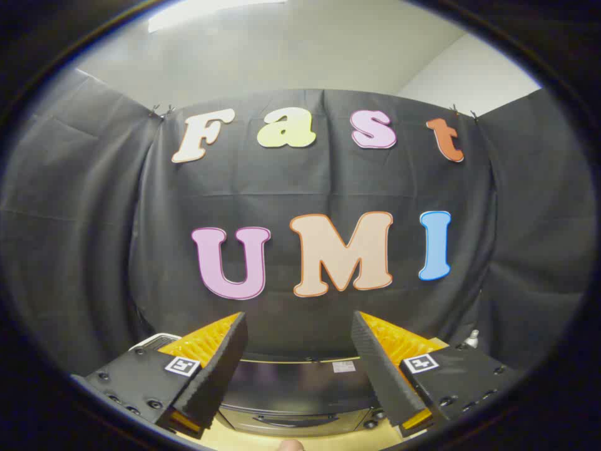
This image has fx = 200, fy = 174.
The camera is separated from the small pale sticker at pixel column 343, row 366 by 51.2 cm.
The point at column 276, row 215 lies at roughly 68.3 cm from the camera.
The vector from the small pale sticker at pixel column 343, row 366 to the point at column 417, row 319 has a length of 38.0 cm.
In camera coordinates, the point at column 179, row 143 has a depth of 71.6 cm.
The range from the camera to the point at column 193, row 212 is 68.8 cm.
